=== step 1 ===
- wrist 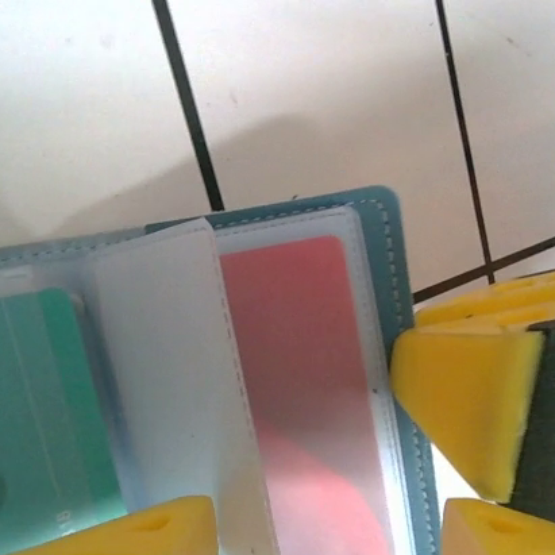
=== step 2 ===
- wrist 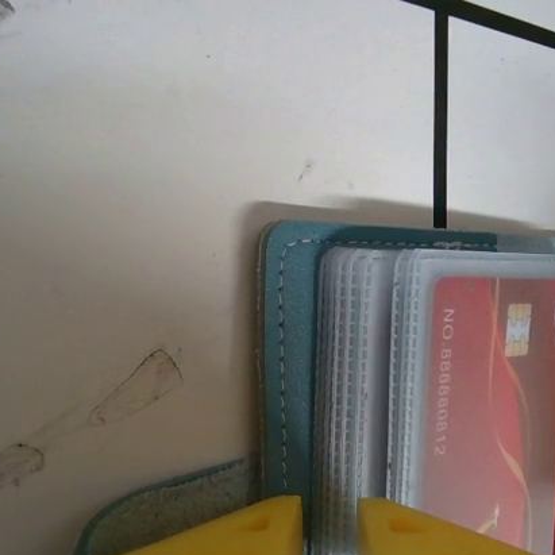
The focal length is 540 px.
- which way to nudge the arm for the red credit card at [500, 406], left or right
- Right.
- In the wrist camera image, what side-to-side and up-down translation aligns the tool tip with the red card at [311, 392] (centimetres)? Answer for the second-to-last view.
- Left by 0.4 centimetres and up by 0.4 centimetres.
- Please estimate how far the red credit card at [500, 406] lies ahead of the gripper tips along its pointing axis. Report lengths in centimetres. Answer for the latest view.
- 2.1 centimetres.
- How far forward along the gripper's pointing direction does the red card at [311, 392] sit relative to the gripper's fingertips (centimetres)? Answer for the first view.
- 3.5 centimetres.
